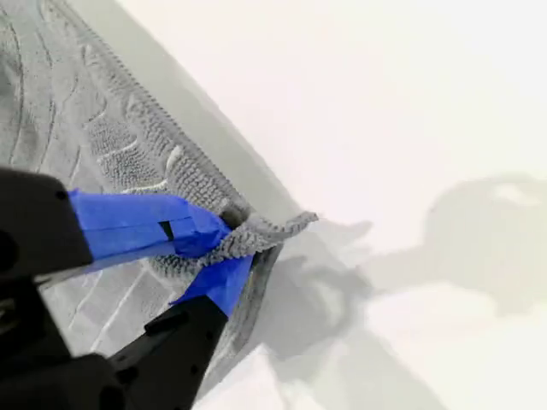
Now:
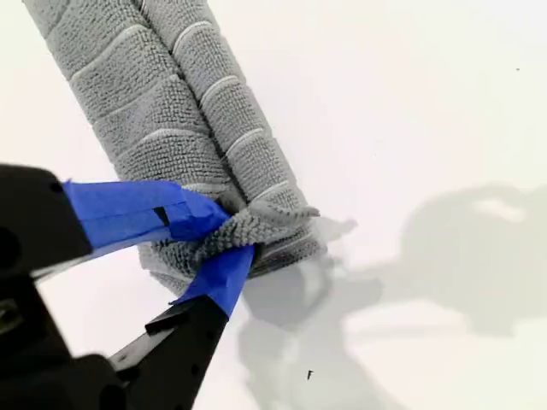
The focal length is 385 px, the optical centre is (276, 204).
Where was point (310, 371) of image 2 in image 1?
out of view
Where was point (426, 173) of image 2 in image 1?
[386, 273]
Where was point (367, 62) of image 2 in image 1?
[320, 192]
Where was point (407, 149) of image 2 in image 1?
[366, 255]
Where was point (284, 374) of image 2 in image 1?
out of view
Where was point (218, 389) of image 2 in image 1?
out of view
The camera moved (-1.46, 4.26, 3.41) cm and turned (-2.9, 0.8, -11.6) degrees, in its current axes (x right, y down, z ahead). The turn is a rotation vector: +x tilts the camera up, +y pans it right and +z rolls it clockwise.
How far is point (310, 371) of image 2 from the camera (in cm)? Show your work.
In image 1: out of view, so can't triangulate
Depth ≈ 16.7 cm
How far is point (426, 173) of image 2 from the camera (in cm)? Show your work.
In image 1: (386, 273)
Lens distortion: small
Without the rotation = (386, 273) rotated by (2.9, -0.8, 11.6) degrees = (365, 273)
Shift in y = 273 − 173 = 100 px
Pixels from centre = 273 − 204 = 69 px
Depth = (focal length × move down − pixels from centre × move ahead) ÷ shift = (385 × 4.26 − 69 × 3.41) ÷ 100 = (1640.1 − 235.29) ÷ 100 = 1404.81 ÷ 100 = 14.0 cm
